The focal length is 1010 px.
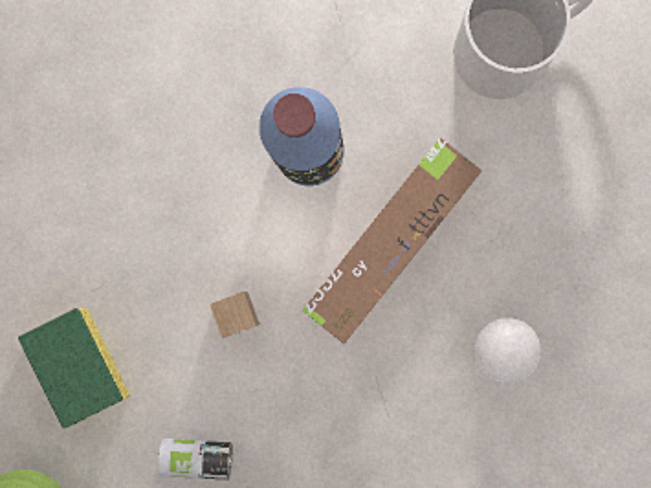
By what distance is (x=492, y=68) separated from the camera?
817mm

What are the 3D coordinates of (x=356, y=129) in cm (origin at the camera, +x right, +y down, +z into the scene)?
(2.8, -10.3, 92.3)

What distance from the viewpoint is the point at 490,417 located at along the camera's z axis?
35.64 inches

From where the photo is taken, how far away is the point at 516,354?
851 millimetres

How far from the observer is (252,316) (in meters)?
0.89

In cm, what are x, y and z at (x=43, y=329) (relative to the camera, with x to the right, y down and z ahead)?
(-24.7, 7.5, 89.2)

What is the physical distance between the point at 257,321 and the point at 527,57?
0.34 meters

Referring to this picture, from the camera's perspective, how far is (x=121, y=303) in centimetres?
92.5

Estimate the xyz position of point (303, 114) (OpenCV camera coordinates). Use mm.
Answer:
(-16, -92, 734)

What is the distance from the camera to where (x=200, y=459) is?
0.88m

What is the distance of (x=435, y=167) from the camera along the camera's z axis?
2.884ft

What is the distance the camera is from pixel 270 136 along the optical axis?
2.543 ft

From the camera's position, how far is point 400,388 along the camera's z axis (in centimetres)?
91.0
